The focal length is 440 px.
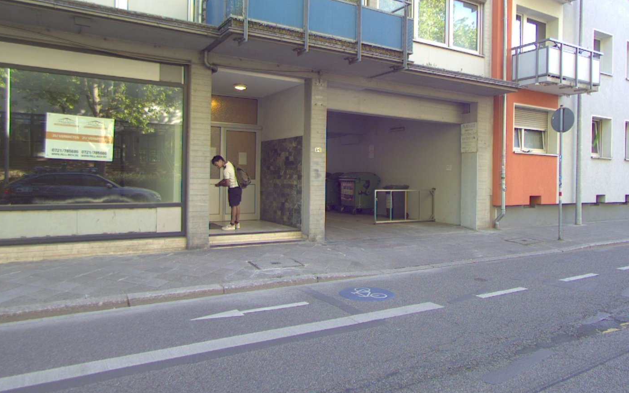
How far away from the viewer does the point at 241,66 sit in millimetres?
8536

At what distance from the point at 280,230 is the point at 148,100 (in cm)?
422

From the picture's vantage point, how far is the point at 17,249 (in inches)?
271

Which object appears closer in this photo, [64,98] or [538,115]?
[64,98]

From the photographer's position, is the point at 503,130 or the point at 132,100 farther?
the point at 503,130

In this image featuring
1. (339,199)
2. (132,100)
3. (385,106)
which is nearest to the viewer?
(132,100)

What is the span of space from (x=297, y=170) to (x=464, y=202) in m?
5.33

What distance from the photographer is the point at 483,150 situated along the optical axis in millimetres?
12328

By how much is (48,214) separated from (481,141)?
10371 millimetres

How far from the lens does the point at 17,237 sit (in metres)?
6.89

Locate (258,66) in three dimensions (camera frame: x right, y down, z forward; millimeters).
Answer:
(-1127, -2508, 8737)

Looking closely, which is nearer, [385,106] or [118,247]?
[118,247]

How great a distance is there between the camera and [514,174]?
12747 millimetres

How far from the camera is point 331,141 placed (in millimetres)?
18410

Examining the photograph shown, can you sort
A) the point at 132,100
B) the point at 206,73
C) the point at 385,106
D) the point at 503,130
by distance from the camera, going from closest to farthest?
the point at 206,73 → the point at 132,100 → the point at 385,106 → the point at 503,130

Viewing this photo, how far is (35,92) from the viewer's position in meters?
11.5

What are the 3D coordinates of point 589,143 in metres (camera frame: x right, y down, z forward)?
(9.66, -1.81, 15.69)

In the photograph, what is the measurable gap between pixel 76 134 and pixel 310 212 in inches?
183

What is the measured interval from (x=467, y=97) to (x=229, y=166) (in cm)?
676

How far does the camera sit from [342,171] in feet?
52.1

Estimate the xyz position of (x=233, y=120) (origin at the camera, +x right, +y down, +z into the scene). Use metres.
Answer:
(-2.05, -1.86, 11.09)

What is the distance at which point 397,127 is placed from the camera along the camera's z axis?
15.0m

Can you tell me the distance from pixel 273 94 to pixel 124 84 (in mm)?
3654
